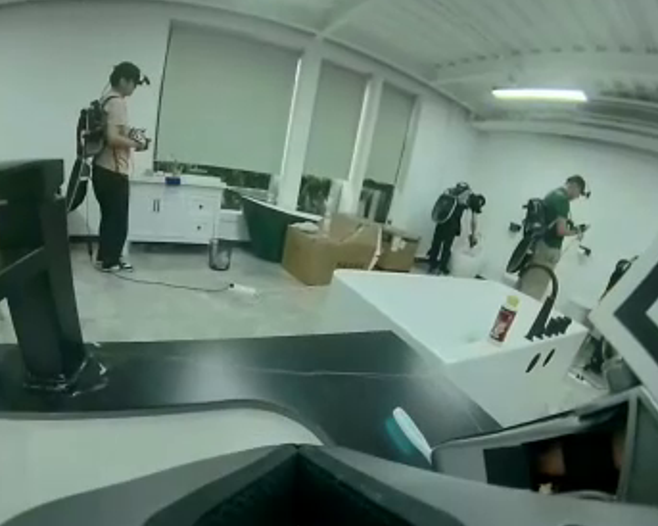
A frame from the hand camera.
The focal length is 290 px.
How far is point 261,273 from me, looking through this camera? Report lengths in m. 2.697 metres
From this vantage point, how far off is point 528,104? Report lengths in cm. 361.2 centimetres
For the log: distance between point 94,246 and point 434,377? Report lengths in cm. 334.4 centimetres
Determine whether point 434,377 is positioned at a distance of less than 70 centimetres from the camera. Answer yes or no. Yes
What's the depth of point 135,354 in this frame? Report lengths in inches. 9.2 inches
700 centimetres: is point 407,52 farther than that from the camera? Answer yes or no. No
